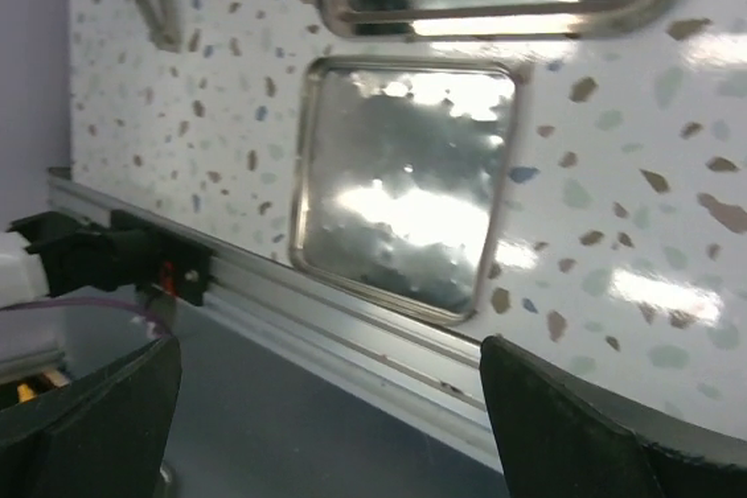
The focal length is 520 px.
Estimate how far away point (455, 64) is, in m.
0.361
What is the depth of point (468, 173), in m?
0.368
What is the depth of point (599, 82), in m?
0.307
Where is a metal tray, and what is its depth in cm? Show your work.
Position in the image: (405, 143)
Edges: (383, 304), (415, 61)
Apparent size = √((415 − 383)² + (304 − 61)²) = 245 px
True size ≈ 18.8 cm
Depth = focal length × true size / apparent size = 520 × 18.8 / 245 = 39.9 cm
